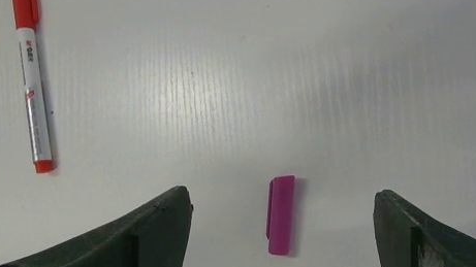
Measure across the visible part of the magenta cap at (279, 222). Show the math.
Real size ≈ 4.1 cm
Endpoints: (278, 254), (282, 176)
Size in pixels = √((282 - 278)² + (254 - 176)²) = 78 px
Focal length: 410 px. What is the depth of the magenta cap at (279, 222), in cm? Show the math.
Depth = focal length · real size / size in pixels = 410 · 4.1 / 78 = 21.6 cm
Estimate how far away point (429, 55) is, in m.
0.203
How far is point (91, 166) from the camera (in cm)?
26.0
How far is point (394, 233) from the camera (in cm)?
11.8
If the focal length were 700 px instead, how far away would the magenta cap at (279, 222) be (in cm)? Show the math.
Depth = focal length · real size / size in pixels = 700 · 4.1 / 78 = 36.8 cm
